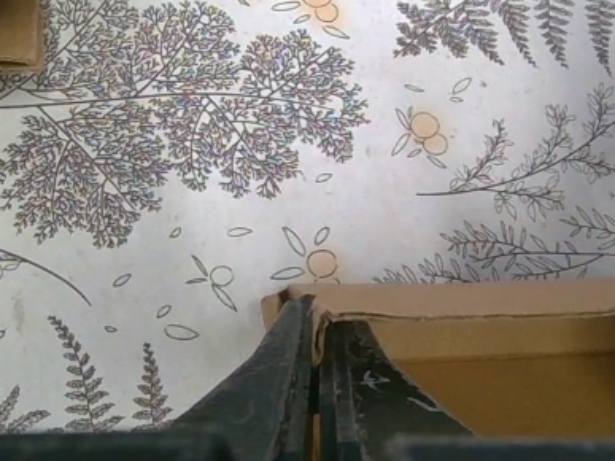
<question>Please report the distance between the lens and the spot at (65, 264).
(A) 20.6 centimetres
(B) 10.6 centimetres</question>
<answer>(A) 20.6 centimetres</answer>
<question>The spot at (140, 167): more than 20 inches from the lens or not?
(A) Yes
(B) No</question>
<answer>(B) No</answer>
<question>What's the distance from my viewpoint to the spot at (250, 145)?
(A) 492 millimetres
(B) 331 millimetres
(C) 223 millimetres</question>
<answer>(C) 223 millimetres</answer>
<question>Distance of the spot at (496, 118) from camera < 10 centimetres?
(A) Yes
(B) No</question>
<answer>(B) No</answer>
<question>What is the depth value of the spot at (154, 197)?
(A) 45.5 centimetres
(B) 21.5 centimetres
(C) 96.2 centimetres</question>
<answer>(B) 21.5 centimetres</answer>
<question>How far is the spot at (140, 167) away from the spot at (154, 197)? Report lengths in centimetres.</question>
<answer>1.1 centimetres.</answer>
